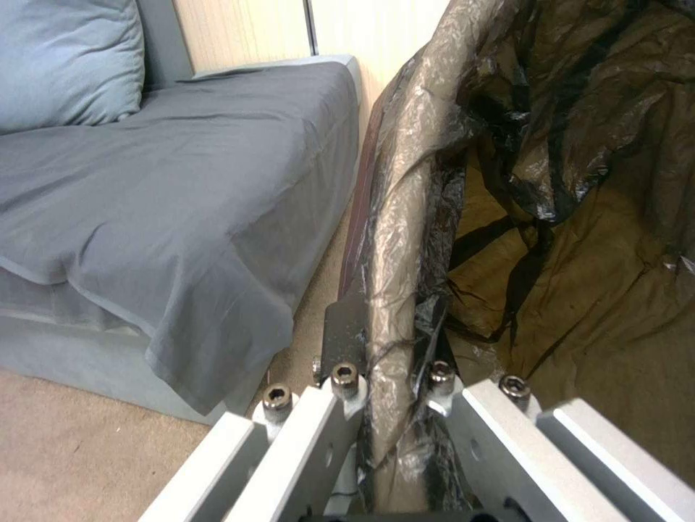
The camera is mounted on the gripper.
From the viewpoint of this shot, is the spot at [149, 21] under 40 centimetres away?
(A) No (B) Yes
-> A
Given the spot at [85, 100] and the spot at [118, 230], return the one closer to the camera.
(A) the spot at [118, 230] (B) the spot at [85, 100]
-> A
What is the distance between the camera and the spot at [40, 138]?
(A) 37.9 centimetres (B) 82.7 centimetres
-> B
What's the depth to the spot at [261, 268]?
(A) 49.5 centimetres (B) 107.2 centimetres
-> A
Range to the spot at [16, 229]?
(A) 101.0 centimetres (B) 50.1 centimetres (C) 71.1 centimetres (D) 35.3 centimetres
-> B
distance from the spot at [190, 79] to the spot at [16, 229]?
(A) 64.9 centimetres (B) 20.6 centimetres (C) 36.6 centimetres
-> A
